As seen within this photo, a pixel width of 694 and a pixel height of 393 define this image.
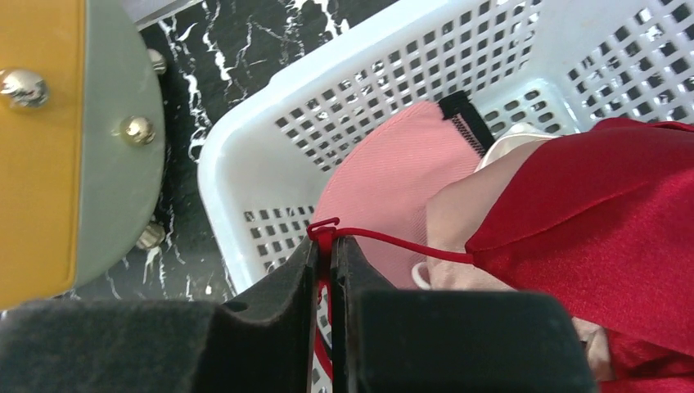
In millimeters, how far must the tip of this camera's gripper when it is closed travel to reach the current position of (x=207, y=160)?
88

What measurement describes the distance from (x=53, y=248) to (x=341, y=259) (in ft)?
0.64

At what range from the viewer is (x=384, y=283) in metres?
0.09

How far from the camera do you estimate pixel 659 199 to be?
132mm

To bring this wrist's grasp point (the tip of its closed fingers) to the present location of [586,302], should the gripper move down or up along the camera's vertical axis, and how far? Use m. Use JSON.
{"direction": "down", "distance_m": 0.022}

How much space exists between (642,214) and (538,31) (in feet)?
0.45

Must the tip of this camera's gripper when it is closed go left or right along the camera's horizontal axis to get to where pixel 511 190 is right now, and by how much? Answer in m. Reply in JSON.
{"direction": "right", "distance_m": 0.084}

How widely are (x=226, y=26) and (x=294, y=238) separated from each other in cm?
21.7

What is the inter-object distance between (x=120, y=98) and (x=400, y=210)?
0.21 meters

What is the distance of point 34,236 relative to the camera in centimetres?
19.5

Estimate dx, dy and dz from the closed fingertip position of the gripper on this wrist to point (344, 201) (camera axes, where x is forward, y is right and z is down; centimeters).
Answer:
(7.5, 0.7, -1.7)

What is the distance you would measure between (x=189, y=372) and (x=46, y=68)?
0.819 feet

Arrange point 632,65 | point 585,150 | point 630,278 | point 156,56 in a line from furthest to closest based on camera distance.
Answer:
point 156,56, point 632,65, point 585,150, point 630,278

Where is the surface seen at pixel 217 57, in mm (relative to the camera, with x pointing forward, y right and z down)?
(317, -117, -128)

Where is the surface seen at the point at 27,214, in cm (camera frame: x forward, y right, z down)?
(19.2, -17.5, 0.8)

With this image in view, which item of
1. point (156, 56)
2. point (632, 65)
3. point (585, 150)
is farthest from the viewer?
point (156, 56)

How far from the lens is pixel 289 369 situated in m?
0.07

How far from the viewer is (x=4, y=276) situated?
18.2 centimetres

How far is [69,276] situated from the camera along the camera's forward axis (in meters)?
0.21

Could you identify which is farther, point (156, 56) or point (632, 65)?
point (156, 56)

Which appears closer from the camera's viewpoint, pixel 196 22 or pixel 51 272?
pixel 51 272

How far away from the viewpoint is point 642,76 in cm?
19.3

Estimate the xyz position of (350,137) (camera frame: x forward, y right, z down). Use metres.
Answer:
(0.241, 0.002, -0.043)

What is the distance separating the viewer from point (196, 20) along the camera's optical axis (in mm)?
325

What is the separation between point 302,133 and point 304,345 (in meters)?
0.15

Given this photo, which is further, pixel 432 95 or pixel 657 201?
pixel 432 95

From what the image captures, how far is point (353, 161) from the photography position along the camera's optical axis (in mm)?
231
